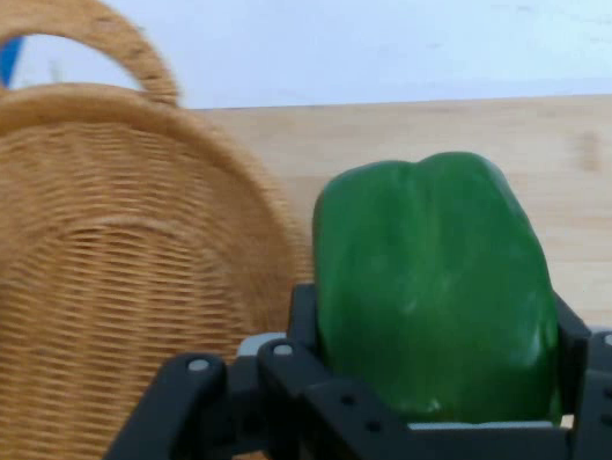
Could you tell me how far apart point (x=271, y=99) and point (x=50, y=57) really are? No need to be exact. 15 cm
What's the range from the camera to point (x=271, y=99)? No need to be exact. 41 cm
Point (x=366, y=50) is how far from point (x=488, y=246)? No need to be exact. 28 cm
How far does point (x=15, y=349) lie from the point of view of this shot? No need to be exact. 37 cm
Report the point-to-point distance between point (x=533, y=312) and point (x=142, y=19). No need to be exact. 37 cm
